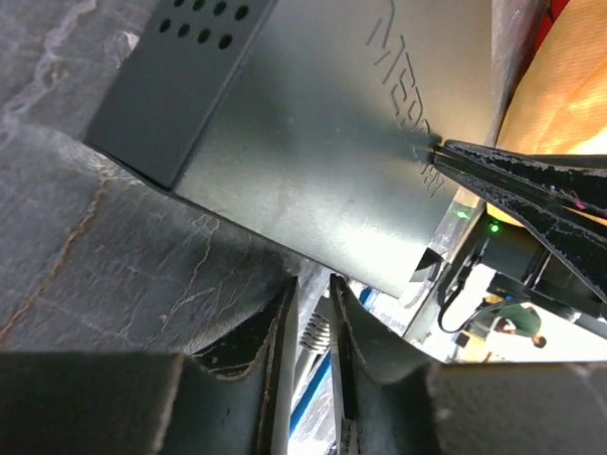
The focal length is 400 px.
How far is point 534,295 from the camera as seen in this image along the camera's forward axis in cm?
41.3

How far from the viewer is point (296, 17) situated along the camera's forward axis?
62 millimetres

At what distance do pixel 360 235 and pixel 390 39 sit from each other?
2.19 inches

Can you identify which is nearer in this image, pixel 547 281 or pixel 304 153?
pixel 304 153

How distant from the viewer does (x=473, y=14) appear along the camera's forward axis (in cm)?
11.6

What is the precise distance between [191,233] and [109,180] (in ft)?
0.09

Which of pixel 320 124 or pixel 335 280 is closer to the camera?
pixel 320 124

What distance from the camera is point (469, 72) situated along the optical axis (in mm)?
135

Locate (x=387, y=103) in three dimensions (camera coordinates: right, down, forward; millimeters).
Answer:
(21, -31, 98)

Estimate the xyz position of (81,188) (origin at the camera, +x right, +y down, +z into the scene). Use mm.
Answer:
(-40, -7, 73)

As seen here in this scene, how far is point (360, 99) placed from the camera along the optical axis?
8.7 centimetres

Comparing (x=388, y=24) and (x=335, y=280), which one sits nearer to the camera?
(x=388, y=24)

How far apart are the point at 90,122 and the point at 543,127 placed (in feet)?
0.97

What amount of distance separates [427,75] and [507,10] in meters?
0.16

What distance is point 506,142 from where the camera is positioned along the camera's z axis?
0.32m

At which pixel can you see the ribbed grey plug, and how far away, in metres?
(316, 331), 0.174 metres

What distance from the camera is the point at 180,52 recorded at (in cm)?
6.4

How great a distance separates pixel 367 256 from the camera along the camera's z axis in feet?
0.43
